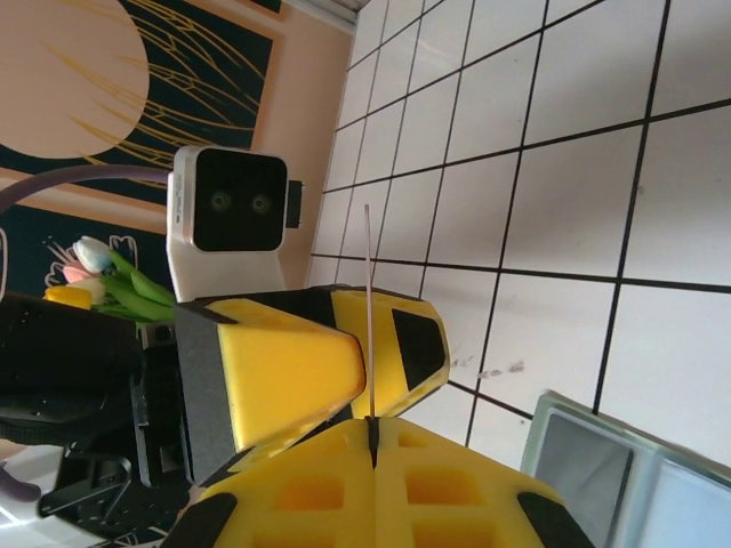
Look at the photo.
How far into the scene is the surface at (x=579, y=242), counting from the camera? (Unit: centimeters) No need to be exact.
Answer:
Around 30 cm.
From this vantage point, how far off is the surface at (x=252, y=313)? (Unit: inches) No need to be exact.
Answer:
Around 6 in.
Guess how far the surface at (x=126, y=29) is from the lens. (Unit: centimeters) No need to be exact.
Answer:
Around 64 cm.
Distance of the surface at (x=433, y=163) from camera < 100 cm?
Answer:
Yes.
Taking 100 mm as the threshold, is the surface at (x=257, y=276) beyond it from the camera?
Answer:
Yes.
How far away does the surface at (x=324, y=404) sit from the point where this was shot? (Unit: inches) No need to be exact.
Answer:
Around 5 in.
